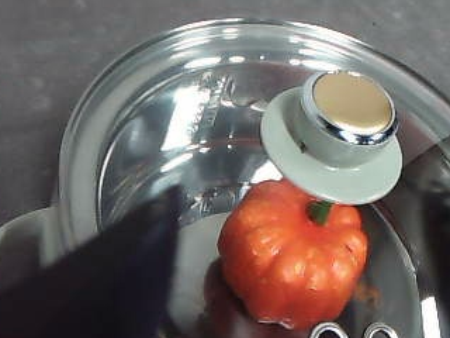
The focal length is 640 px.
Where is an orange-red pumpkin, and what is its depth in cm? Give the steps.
Pixel: (291, 251)
Edge pixels: (222, 231), (357, 284)
Apparent span = sqrt((357 - 222)**2 + (284 - 231)**2) = 145 px
Actual span ~ 7.5 cm
Distance from the camera = focal length * actual span / apparent span = 640 * 7.5 / 145 = 33.1 cm
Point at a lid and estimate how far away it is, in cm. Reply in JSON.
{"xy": [194, 117], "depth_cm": 37.3}
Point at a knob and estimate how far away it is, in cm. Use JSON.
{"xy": [339, 128], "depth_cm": 27.2}
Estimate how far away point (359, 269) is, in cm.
33.9
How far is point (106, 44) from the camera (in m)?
0.539
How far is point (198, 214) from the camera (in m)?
0.397
